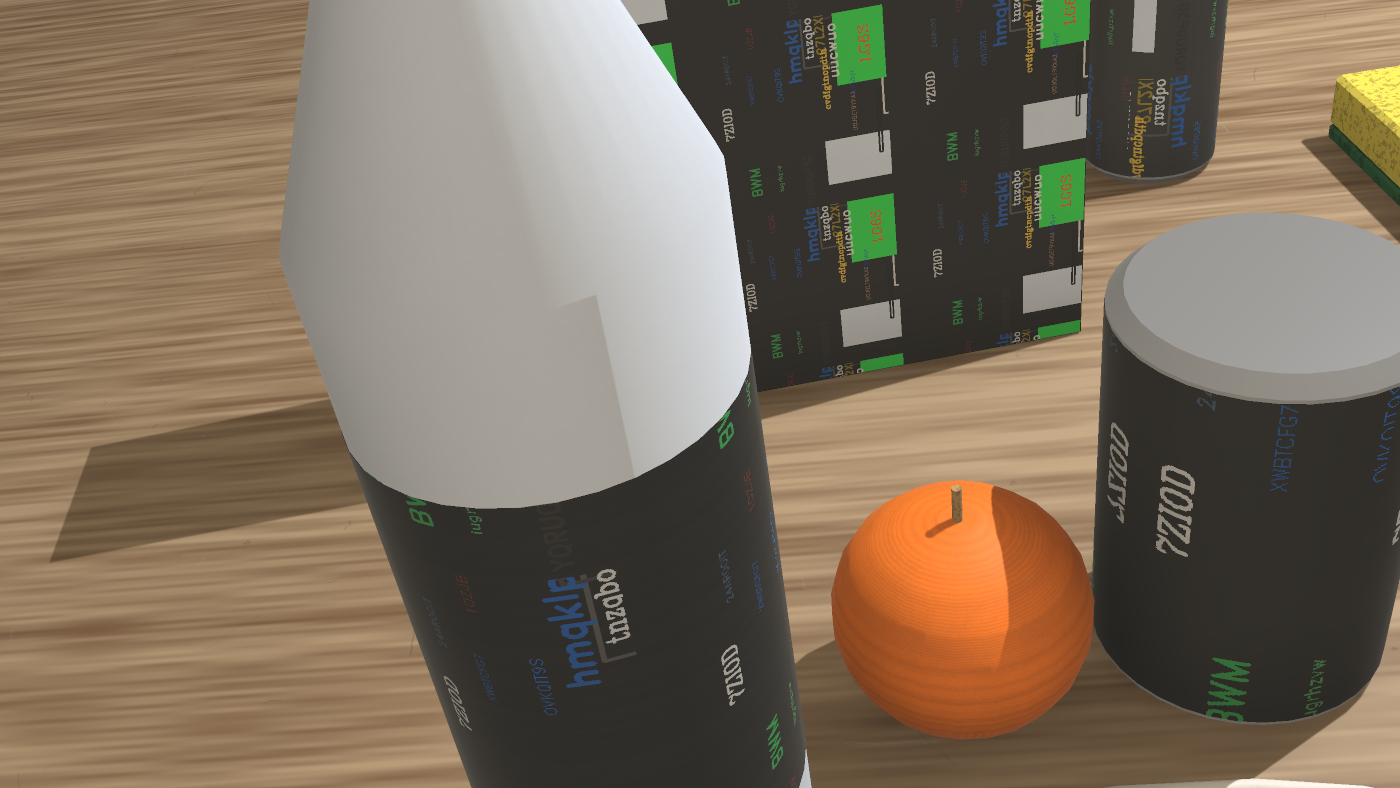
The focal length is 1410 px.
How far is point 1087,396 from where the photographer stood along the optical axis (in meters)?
0.469

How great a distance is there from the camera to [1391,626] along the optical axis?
1.229ft

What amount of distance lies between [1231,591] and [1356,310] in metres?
0.070

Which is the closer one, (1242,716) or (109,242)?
(1242,716)

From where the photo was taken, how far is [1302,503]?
0.307 meters

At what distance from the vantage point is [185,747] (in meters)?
0.398

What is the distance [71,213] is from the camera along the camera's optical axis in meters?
0.689

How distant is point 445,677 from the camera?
0.269 m

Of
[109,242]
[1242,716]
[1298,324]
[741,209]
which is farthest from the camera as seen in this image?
[109,242]

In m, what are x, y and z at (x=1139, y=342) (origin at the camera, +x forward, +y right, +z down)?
(0.311, 0.097, -0.011)

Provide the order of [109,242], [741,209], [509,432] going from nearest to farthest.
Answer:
[509,432], [741,209], [109,242]

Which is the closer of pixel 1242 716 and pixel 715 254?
pixel 715 254

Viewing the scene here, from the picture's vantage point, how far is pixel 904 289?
47.8cm

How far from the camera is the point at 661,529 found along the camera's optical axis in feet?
0.783

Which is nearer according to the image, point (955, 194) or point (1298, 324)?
point (1298, 324)

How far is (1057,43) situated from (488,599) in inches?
11.00

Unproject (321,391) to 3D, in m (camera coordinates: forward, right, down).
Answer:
(0.534, -0.144, -0.001)

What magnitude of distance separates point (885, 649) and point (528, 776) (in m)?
0.101

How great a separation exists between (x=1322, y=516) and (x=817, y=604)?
0.485 feet

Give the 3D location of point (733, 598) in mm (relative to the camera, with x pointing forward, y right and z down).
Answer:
(260, 6, 38)

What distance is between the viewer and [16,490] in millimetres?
509

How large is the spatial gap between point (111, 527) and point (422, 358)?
1.051ft

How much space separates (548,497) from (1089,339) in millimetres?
315
